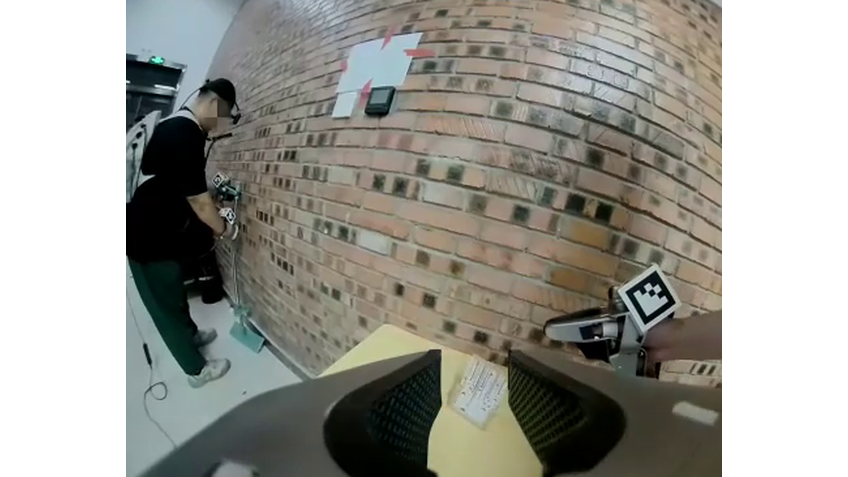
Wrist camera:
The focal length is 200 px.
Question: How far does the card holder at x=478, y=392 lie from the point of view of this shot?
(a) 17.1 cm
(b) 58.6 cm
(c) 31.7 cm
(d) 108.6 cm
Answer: c

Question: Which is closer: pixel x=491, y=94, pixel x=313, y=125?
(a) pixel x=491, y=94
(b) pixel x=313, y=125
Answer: a

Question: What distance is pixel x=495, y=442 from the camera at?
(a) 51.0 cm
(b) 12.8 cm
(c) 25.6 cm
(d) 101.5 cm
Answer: c

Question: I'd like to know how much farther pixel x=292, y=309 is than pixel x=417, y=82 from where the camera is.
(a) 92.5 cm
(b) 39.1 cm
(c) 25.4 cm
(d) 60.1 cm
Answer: b

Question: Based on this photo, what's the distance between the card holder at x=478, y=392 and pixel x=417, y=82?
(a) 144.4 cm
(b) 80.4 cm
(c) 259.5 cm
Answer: b

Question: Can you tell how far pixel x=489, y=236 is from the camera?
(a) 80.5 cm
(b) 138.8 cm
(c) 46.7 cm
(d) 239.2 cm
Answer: c

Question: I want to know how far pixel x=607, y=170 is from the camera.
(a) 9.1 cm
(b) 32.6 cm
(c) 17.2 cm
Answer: b

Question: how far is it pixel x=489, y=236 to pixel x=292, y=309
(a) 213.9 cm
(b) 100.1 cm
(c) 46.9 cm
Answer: b

